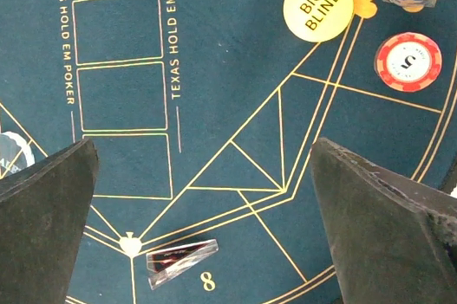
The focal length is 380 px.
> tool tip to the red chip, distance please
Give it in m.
About 0.180m
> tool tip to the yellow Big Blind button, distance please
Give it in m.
About 0.178m
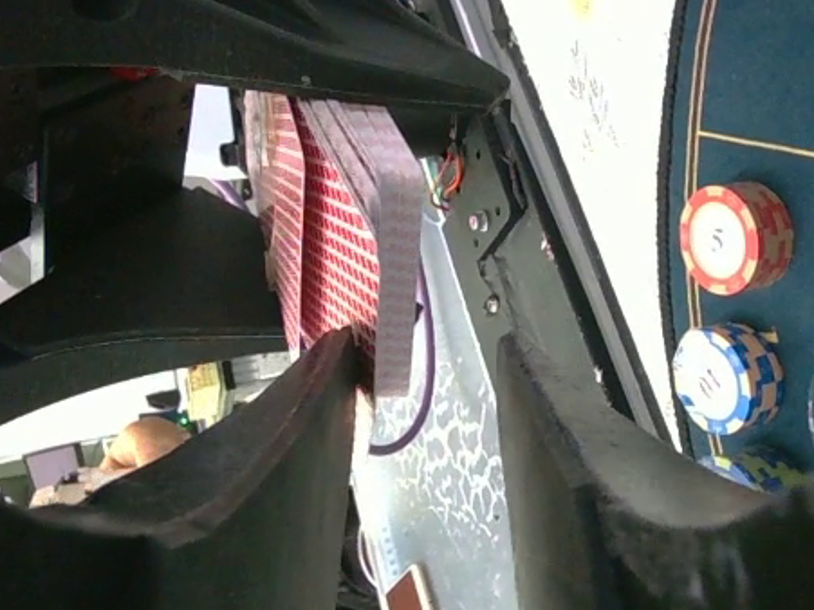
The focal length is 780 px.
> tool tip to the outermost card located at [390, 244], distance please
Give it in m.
About 0.026m
